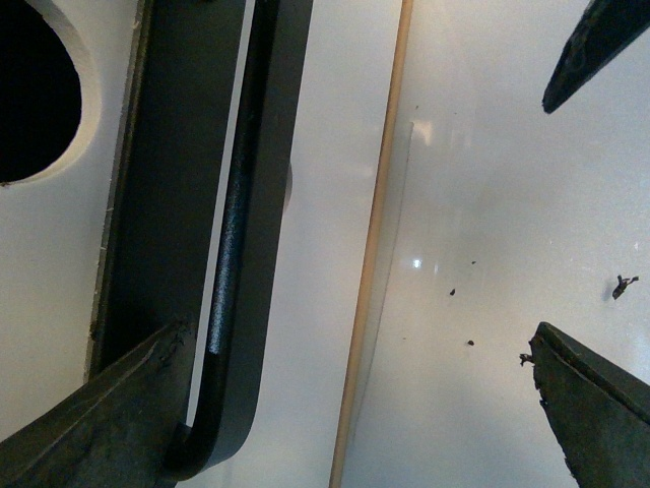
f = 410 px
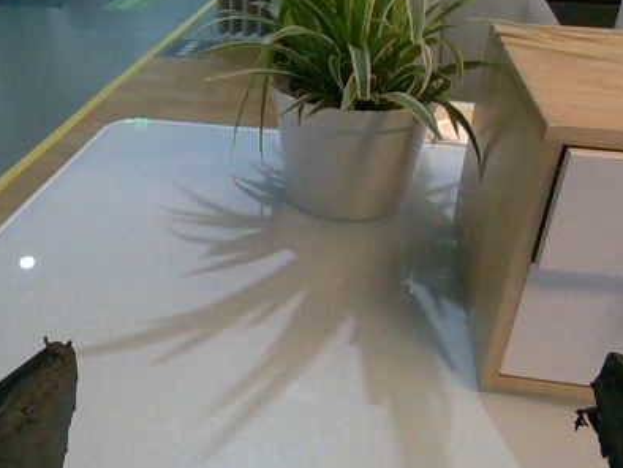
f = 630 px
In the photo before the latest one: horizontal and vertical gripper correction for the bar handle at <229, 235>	2.8 cm left, 3.1 cm up.
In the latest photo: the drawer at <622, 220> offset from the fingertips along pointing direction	23.9 cm.
